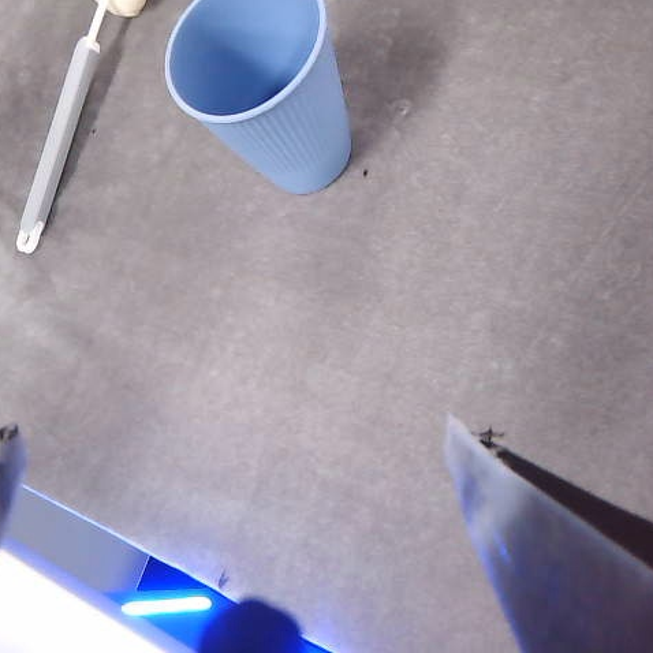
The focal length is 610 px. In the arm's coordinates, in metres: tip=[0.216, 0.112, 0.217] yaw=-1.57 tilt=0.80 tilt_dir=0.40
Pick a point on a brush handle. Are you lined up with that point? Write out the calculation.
Brush handle: at (56, 149)
Where the gripper would land, going straight down: (388, 505)
Error right in the image ≈ -0.218 m
Error up in the image ≈ 0.251 m
Image right, in the arm's axes = (cos(yaw), sin(yaw)) = (cos(-1.57), sin(-1.57)) = (0.001, -1.000)
Image up, in the arm's axes = (-sin(yaw), cos(yaw)) = (1.000, 0.001)
Move = error right * image right + error up * image up = -0.218 * (0.001, -1.000) + 0.251 * (1.000, 0.001) = (0.251, 0.218) m
New position = tip + move = (0.216, 0.112) + (0.251, 0.218) = (0.467, 0.330) m
Length of the move = sqrt(0.251^2 + 0.218^2) = 0.332 m
Lined up (within 0.02 m)? 0.332 >= 0.02, so no
